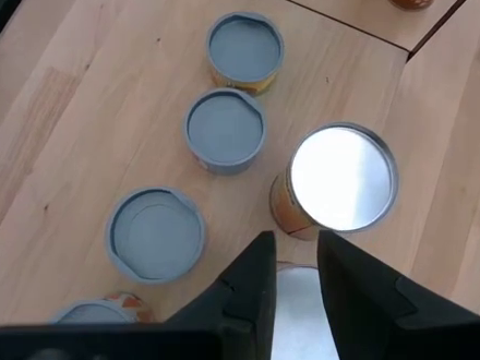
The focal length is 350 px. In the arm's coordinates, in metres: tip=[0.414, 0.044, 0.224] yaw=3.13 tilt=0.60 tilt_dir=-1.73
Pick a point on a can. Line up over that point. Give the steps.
Can: at (334, 191)
Going straight down, the gripper lands at: (257, 266)
Gap right in the image ~ 0.037 m
Gap up in the image ~ 0.040 m
Image right, in the arm's axes = (cos(yaw), sin(yaw)) = (cos(3.13), sin(3.13)) = (-1.000, 0.012)
Image up, in the arm's axes = (-sin(yaw), cos(yaw)) = (-0.012, -1.000)
Move = gap right * image right + gap up * image up = 0.037 * (-1.000, 0.012) + 0.040 * (-0.012, -1.000) = (-0.037, -0.040) m
New position = tip + move = (0.414, 0.044) + (-0.037, -0.040) = (0.377, 0.004) m
Length of the move = sqrt((-0.037)**2 + (-0.040)**2) = 0.054 m
Lined up already (within 0.02 m)? 0.054 >= 0.02, so no
